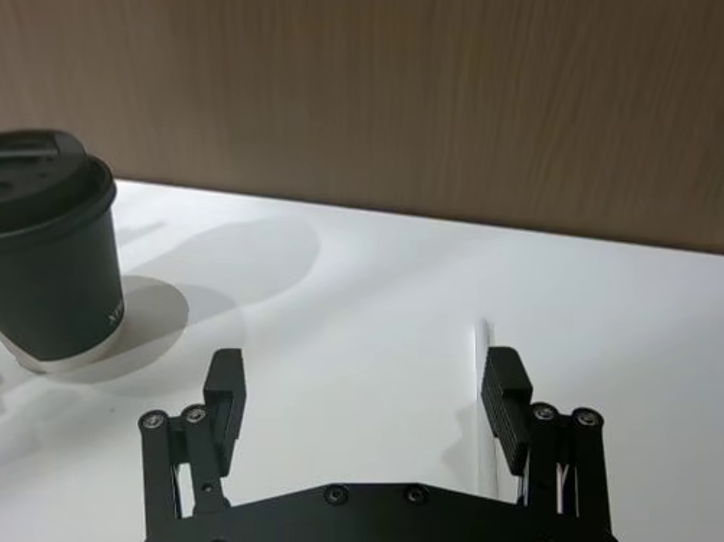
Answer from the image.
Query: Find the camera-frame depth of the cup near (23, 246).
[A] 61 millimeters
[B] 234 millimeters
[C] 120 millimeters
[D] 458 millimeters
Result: B
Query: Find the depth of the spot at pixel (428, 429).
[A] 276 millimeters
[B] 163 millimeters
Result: A
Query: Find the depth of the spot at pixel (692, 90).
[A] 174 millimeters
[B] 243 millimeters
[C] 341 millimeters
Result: C
